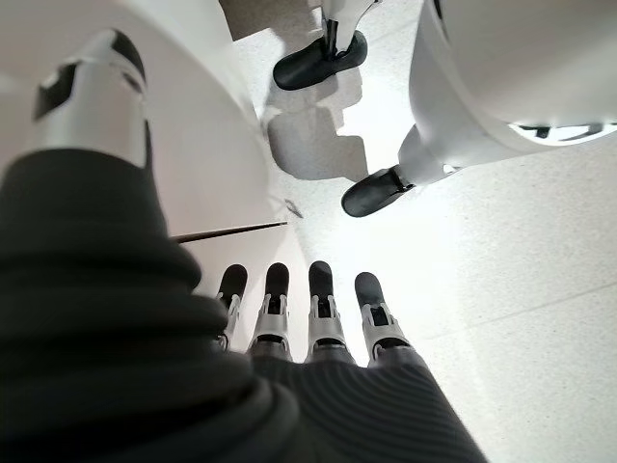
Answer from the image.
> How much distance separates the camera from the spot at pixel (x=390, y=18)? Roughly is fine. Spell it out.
Fifty-four centimetres.
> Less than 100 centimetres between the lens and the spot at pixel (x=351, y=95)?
Yes.
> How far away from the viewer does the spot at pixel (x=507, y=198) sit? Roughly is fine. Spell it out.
Fifty-three centimetres.
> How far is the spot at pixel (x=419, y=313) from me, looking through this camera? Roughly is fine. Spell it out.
Fifty-four centimetres.
